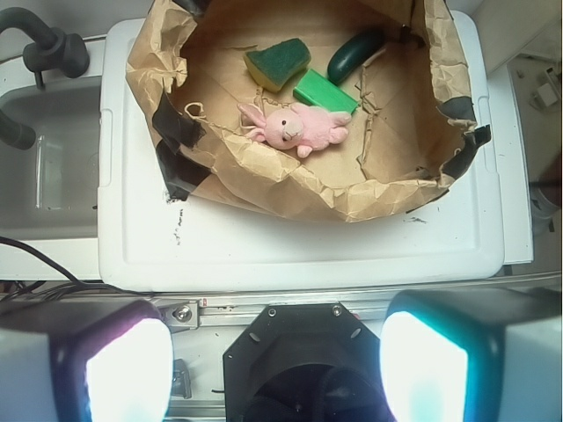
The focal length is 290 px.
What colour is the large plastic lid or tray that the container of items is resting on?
White
Is the spot at (419, 242) more distant from the camera than 23 centimetres?
yes
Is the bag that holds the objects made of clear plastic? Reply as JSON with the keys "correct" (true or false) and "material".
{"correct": false, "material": "brown paper"}
Give the depth of the light green flat block at (324, 90) relative to the camera. In centimetres, please.
29.0 centimetres
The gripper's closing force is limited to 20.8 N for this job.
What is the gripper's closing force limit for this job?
20.8 N
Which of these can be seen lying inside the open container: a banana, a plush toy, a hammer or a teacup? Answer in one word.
Plush
